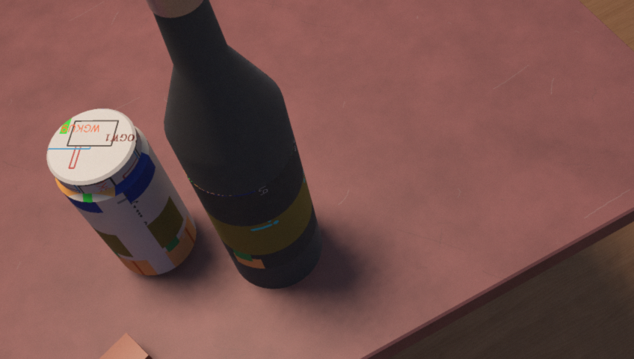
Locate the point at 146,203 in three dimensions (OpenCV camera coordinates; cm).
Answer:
(-12.3, 1.8, 51.5)

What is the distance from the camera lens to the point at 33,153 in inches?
26.93

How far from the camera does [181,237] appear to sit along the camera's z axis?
576 millimetres

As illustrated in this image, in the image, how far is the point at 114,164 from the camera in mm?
478

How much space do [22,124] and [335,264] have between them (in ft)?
1.154

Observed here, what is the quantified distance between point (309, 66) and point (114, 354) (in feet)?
1.062

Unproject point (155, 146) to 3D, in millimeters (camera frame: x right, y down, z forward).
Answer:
(-151, -30, 669)

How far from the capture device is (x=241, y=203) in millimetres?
459

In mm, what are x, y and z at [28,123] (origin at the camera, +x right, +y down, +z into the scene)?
(-284, -55, 705)

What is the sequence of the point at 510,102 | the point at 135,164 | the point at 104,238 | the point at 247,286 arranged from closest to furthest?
the point at 135,164 < the point at 104,238 < the point at 247,286 < the point at 510,102

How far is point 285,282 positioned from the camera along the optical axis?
0.569 metres

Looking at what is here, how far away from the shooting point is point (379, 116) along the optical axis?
2.145ft

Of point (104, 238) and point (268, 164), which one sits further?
point (104, 238)

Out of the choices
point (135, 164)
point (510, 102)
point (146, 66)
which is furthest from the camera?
point (146, 66)

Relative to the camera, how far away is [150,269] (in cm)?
58.2

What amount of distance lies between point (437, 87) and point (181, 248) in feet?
0.903

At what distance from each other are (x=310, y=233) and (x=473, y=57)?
254 millimetres

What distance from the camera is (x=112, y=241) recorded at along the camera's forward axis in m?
0.542

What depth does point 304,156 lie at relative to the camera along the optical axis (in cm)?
64.1

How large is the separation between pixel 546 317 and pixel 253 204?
0.834 meters

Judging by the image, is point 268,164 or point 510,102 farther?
point 510,102

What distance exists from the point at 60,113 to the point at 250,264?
0.291 metres
